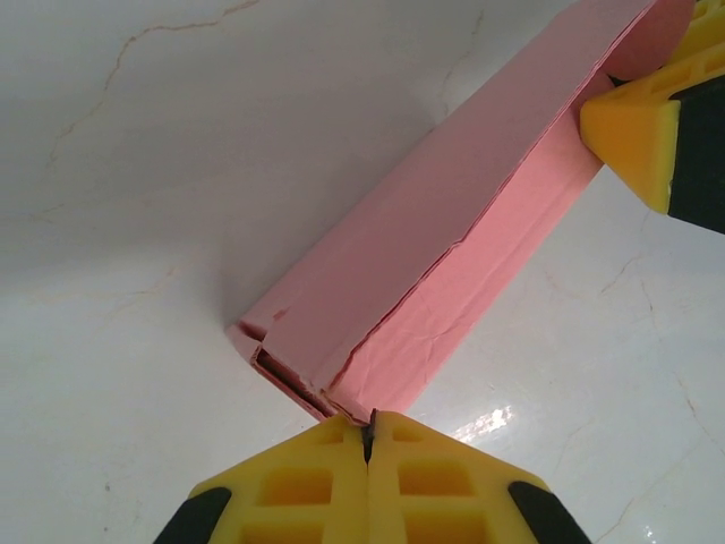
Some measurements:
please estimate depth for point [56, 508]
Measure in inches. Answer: 6.9 inches
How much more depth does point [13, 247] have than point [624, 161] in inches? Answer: 1.6 inches
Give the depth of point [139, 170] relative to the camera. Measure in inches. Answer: 7.6 inches
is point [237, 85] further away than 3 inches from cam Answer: yes
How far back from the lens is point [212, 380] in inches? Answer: 7.8 inches
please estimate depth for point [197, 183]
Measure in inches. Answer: 7.9 inches
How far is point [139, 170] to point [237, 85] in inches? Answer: 2.4 inches
